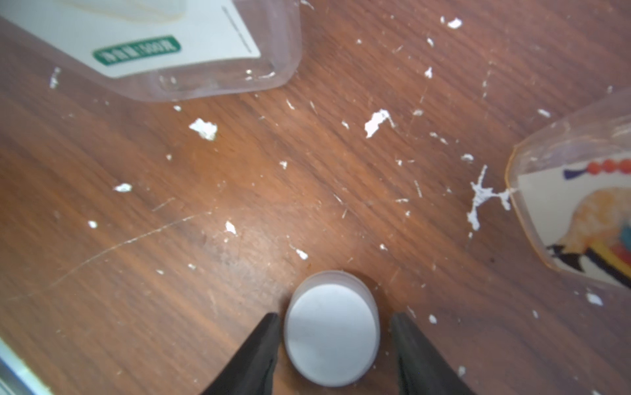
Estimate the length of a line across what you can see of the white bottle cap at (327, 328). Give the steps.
Real size ≈ 3.9 cm
Edge pixels: (284, 328), (379, 328)
Size in the image = 379 - 284 = 95 px
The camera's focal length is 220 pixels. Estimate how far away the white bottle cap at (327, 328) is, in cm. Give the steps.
Depth = focal length * real size / size in the image = 220 * 3.9 / 95 = 9.0 cm
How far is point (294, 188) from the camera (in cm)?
11.0
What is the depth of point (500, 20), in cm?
11.3
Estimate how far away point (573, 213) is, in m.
0.07
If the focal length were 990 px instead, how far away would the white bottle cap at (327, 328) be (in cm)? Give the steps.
Depth = focal length * real size / size in the image = 990 * 3.9 / 95 = 40.6 cm
